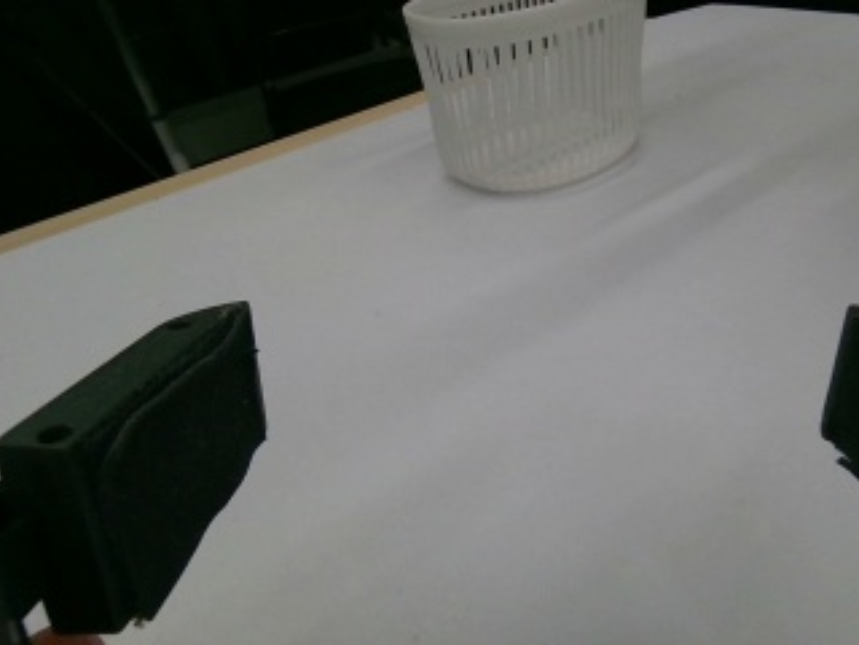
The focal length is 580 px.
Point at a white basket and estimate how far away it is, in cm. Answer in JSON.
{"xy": [527, 60], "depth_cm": 28.7}
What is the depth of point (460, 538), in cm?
16.6
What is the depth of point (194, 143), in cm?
152.1
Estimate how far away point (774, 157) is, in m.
0.34
